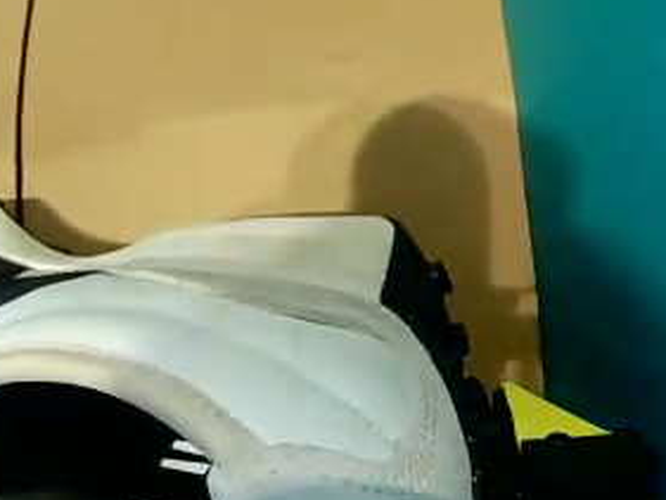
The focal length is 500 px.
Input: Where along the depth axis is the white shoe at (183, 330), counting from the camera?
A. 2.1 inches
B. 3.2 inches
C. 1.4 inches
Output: B. 3.2 inches
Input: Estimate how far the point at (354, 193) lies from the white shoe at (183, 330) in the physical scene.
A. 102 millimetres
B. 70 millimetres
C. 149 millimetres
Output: A. 102 millimetres
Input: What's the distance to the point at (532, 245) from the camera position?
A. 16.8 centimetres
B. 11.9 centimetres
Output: A. 16.8 centimetres
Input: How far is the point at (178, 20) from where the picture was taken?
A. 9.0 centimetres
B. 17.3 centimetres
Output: B. 17.3 centimetres
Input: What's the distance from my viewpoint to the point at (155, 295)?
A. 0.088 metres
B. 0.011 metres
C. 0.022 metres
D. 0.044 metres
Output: A. 0.088 metres
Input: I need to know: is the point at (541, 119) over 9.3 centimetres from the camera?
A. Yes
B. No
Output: A. Yes
